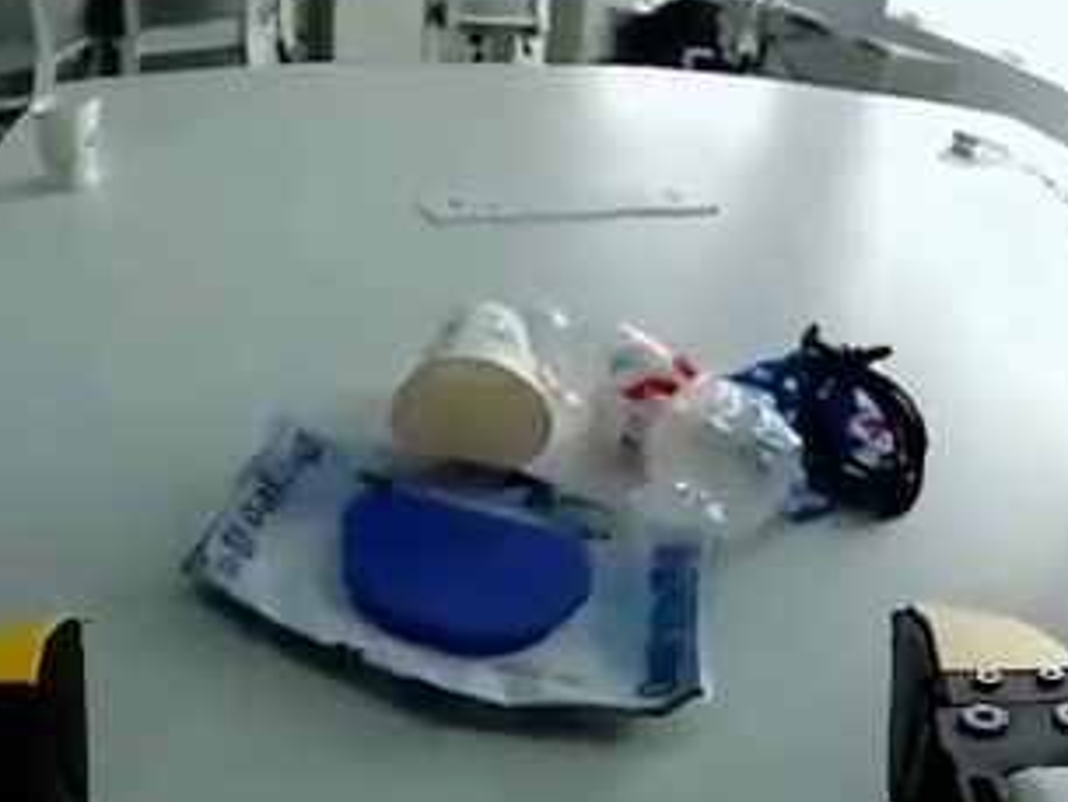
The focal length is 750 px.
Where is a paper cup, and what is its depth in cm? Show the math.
Pixel: (474, 401)
Endpoints: (400, 386), (544, 386)
Apparent span = 544 - 400 = 144 px
True span: about 6.6 cm
Depth = focal length * true span / apparent span = 750 * 6.6 / 144 = 34.4 cm
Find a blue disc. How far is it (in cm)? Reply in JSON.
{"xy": [467, 583], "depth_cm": 29.1}
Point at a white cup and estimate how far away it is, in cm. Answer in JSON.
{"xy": [61, 120], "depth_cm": 59.5}
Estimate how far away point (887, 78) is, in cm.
211.5
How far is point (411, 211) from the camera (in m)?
0.629
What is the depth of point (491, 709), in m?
0.253
